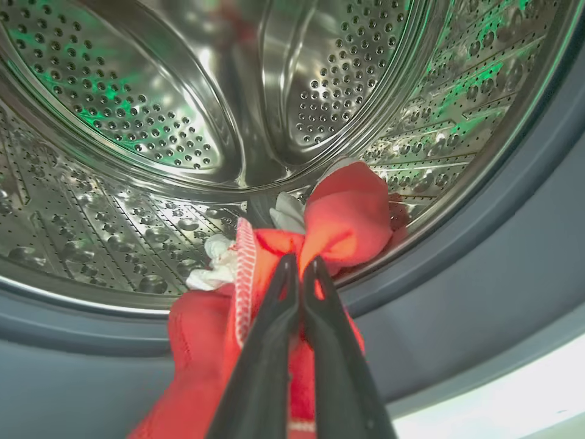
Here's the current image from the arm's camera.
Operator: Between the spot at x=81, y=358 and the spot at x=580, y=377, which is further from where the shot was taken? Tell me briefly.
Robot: Farther: the spot at x=81, y=358
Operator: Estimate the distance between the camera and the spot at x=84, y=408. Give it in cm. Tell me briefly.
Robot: Estimated at 15.2 cm.
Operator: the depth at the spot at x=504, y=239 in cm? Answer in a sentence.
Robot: That's 12.4 cm.
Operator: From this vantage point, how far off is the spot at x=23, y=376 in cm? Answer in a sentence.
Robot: The spot at x=23, y=376 sits about 14.8 cm away.
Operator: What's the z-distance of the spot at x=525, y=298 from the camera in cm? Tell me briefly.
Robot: 11.1 cm.
